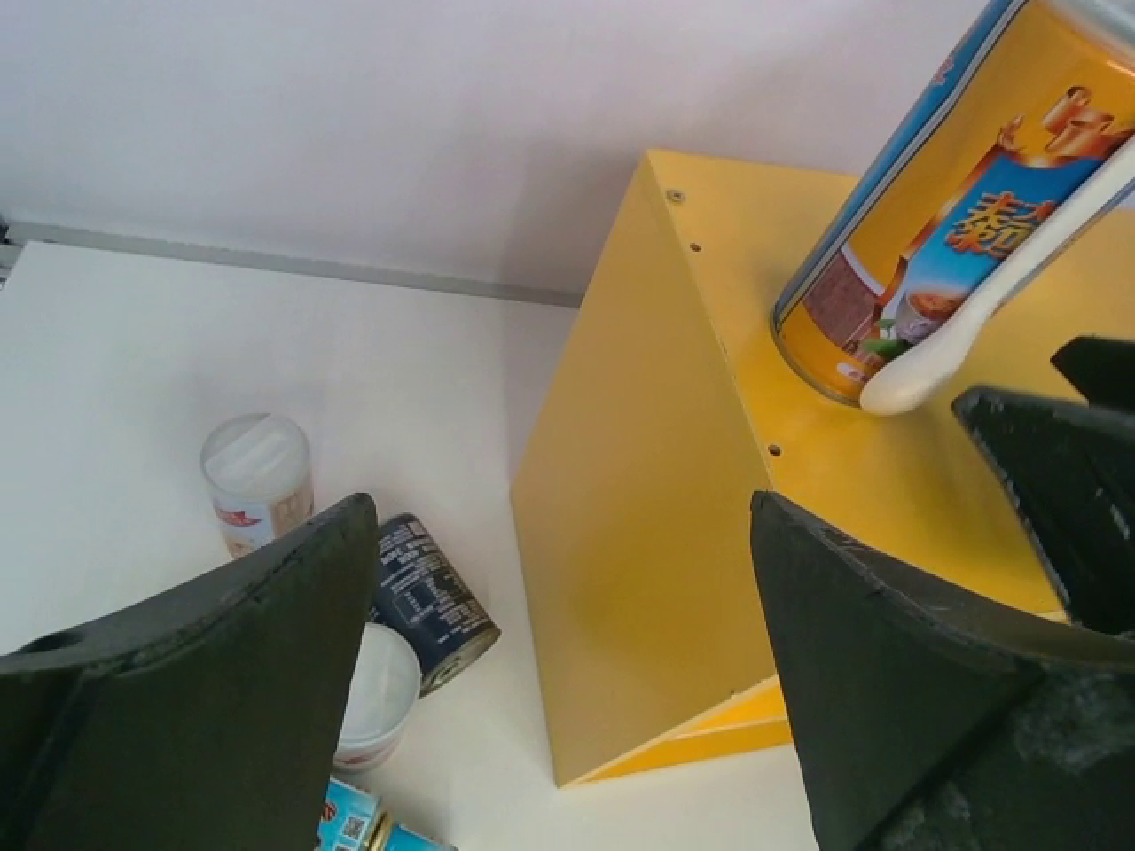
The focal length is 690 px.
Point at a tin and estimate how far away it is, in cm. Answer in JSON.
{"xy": [1025, 107], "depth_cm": 17.8}
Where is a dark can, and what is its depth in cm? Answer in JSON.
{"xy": [422, 601], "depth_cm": 46.1}
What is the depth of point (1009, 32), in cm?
17.8
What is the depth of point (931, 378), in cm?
23.2
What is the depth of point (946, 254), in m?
0.209
